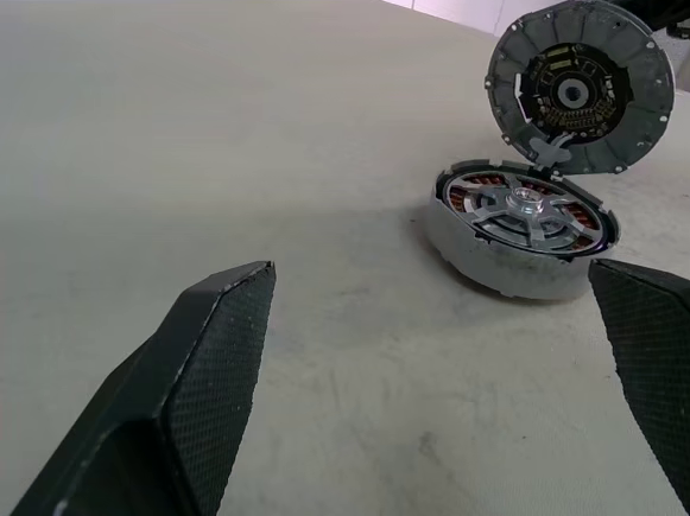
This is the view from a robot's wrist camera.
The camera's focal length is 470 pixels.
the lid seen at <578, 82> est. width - 83 mm
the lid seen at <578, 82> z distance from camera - 217 mm
